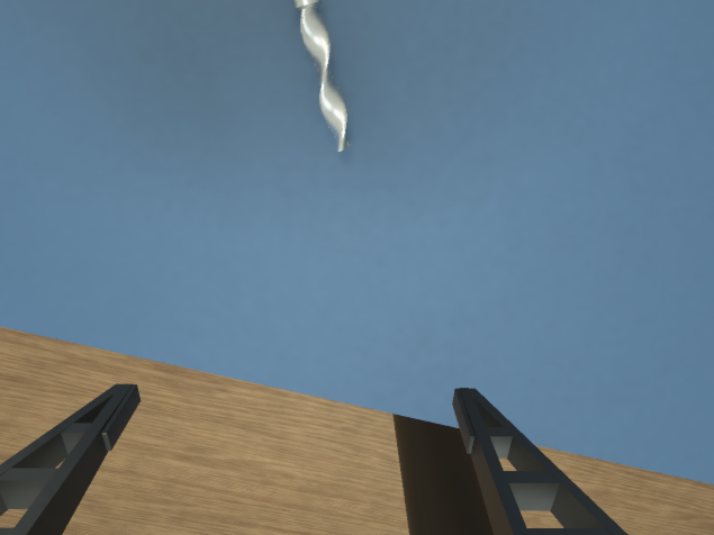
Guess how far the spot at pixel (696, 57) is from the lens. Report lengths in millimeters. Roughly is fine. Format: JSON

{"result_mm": 149}

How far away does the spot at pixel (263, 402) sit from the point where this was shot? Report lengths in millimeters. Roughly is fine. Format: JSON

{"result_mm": 979}

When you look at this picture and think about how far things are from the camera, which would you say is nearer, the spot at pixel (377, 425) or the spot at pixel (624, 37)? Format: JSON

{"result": "spot at pixel (624, 37)"}

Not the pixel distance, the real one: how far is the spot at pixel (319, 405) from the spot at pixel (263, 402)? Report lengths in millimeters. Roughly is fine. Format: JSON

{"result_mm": 124}

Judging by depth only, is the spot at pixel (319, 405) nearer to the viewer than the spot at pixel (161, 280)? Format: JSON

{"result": false}

